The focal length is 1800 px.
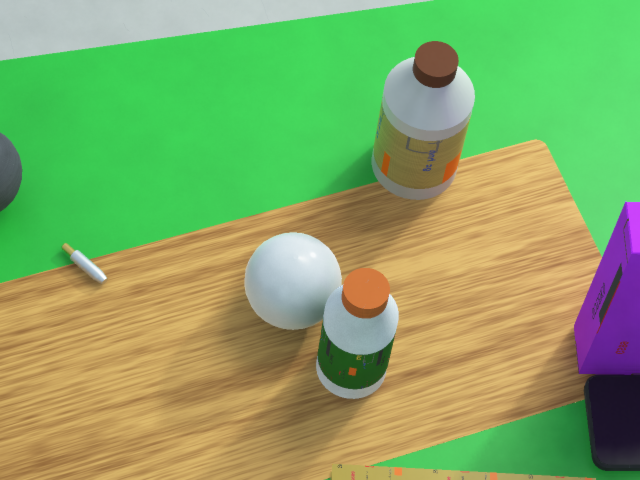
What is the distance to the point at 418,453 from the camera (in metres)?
1.211

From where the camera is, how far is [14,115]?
132.5 centimetres

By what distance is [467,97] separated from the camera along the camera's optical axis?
124.2cm

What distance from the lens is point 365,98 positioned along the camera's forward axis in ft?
4.448

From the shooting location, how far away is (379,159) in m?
1.299

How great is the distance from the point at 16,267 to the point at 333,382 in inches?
9.42

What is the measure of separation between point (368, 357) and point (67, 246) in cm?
23.8

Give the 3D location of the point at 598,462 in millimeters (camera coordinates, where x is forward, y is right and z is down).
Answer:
(1209, 187, 150)

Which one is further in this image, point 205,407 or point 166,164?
point 166,164

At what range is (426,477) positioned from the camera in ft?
3.894

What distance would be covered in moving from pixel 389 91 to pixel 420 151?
1.91 inches

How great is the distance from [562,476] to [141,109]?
41.3 cm

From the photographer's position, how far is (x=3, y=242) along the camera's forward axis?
127.0 cm

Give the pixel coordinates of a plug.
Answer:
[85, 264]

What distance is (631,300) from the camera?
1157 mm

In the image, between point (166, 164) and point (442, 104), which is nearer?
point (442, 104)

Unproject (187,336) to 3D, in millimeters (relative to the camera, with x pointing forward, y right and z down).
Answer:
(1243, -92, 67)

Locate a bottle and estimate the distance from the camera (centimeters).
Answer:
(422, 123), 123.3 centimeters

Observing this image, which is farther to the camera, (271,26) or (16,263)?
(271,26)
